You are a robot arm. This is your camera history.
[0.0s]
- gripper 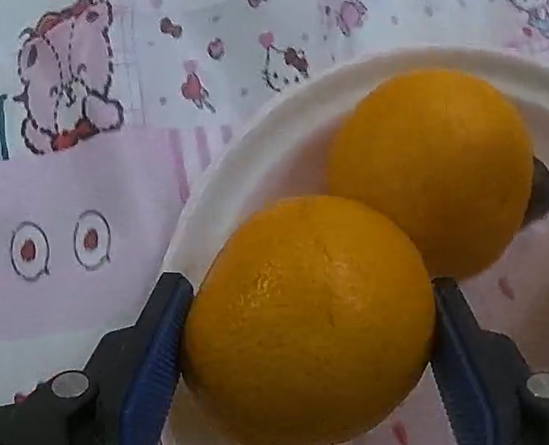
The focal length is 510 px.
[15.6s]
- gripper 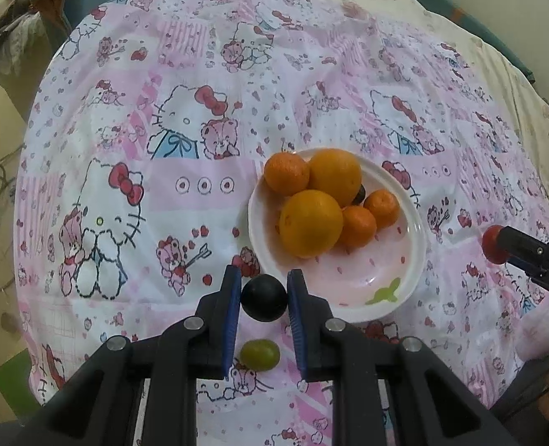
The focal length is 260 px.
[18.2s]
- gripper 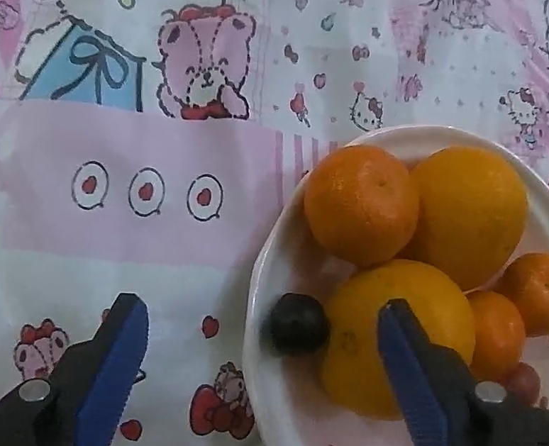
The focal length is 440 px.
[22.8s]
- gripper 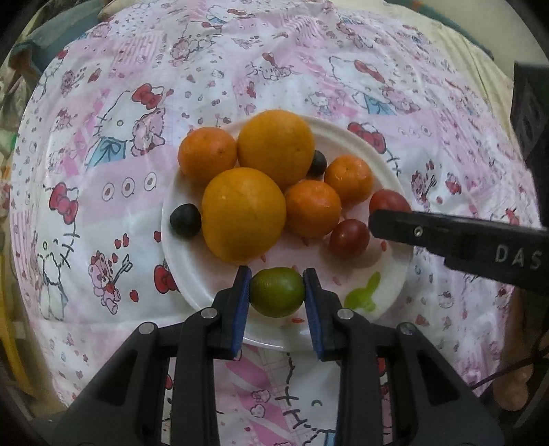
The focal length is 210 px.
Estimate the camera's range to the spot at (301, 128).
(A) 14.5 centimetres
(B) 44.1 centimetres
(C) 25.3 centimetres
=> A
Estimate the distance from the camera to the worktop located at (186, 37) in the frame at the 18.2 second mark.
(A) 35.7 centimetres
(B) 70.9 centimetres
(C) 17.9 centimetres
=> C
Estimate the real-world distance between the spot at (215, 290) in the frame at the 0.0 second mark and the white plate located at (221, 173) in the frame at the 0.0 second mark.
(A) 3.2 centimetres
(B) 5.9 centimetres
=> B
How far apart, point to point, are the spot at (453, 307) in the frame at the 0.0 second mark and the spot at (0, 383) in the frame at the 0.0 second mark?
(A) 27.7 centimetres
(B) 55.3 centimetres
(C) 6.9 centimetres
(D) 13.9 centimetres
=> D
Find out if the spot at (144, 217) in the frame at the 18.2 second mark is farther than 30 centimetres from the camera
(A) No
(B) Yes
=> A
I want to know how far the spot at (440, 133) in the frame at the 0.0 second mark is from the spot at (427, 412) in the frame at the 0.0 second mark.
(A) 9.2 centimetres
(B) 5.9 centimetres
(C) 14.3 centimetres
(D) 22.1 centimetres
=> A
